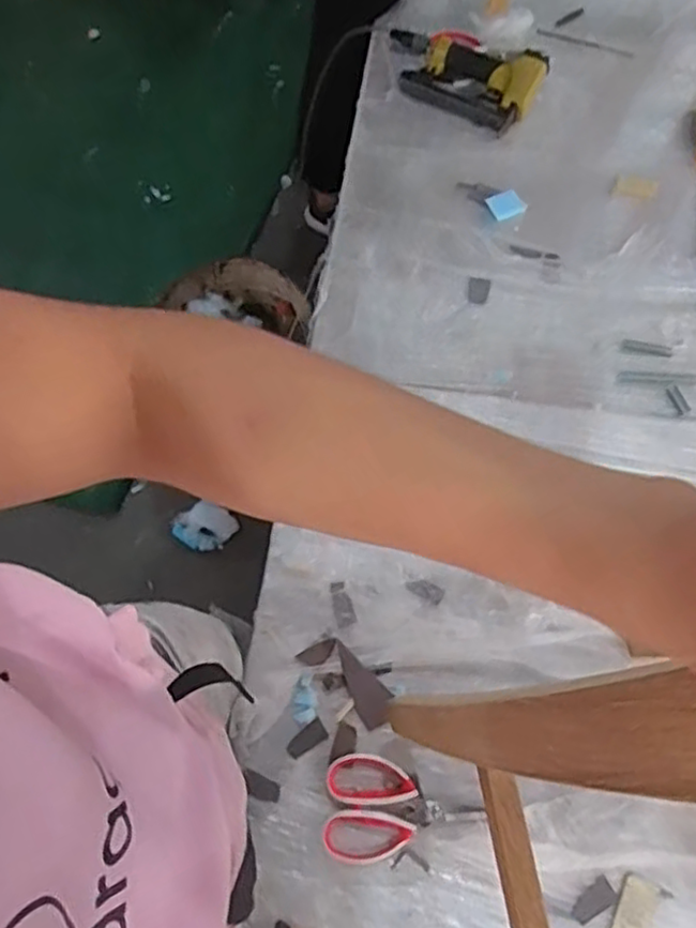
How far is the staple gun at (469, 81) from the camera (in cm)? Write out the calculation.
Edge pixels: (389, 34), (550, 67)
Physical size ≈ 24.7 cm
Size in pixels = √((550 - 389)² + (67 - 34)²) = 164 px
Focal length ≈ 710 px
Depth = focal length · physical size / size in pixels = 710 · 24.7 / 164 = 106.9 cm
